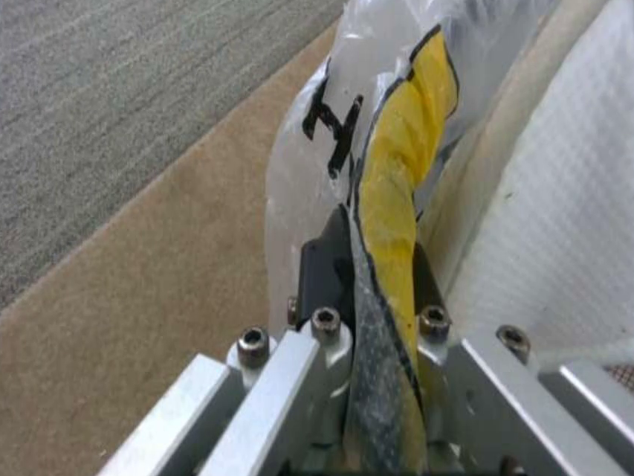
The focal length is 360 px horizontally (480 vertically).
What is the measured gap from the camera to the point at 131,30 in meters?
0.609

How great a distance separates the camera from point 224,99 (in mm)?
580

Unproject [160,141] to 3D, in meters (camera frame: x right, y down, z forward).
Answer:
(-0.219, -0.102, 0.514)

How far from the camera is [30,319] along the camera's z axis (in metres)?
0.374

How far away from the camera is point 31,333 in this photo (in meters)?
0.368

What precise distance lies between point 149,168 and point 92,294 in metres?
0.150

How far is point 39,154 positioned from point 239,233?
266 mm

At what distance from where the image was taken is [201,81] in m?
0.587

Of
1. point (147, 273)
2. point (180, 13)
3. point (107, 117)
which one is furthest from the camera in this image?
point (180, 13)

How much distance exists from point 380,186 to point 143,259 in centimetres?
38.5

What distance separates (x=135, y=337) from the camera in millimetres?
386

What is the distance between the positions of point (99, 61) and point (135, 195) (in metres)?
0.216

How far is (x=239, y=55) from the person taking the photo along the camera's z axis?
0.637 m

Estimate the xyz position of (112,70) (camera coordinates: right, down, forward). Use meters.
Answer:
(-0.312, -0.193, 0.559)

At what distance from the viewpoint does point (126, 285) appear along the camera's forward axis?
1.344 ft

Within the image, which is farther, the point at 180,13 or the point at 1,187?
the point at 180,13

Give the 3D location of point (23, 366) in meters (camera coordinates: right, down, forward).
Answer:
(-0.283, 0.093, 0.353)

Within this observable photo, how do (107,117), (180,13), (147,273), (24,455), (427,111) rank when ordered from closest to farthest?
(427,111) → (24,455) → (147,273) → (107,117) → (180,13)

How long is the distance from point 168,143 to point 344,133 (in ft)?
1.396

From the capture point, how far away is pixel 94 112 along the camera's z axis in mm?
514

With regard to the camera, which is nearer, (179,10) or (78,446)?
(78,446)

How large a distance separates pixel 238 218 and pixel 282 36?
34.3 centimetres

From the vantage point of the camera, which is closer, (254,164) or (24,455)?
(24,455)
